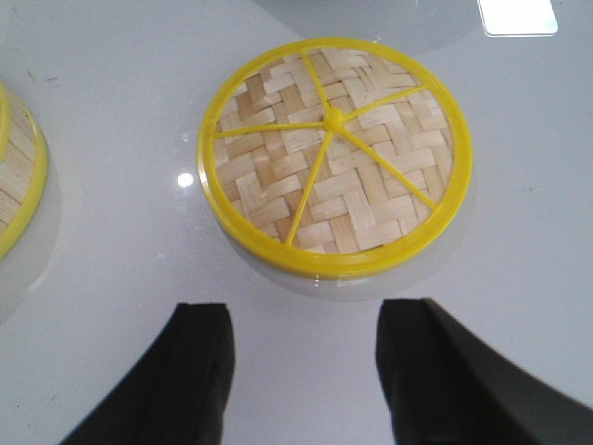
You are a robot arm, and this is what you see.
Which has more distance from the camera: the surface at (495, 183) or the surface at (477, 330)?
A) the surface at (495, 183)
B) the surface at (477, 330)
A) the surface at (495, 183)
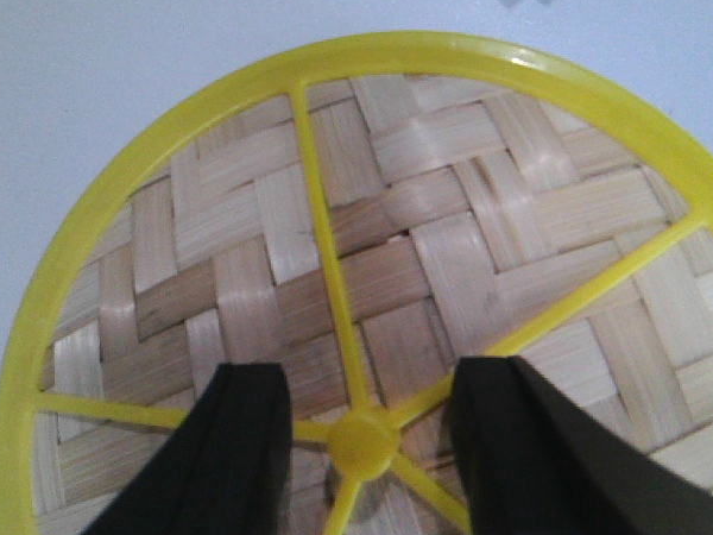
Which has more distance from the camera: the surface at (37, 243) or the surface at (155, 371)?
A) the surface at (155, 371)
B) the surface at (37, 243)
B) the surface at (37, 243)
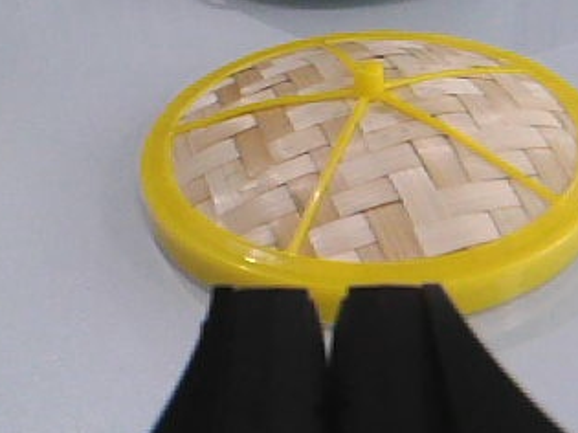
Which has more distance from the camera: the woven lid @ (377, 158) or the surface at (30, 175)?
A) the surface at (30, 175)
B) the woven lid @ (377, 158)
A) the surface at (30, 175)
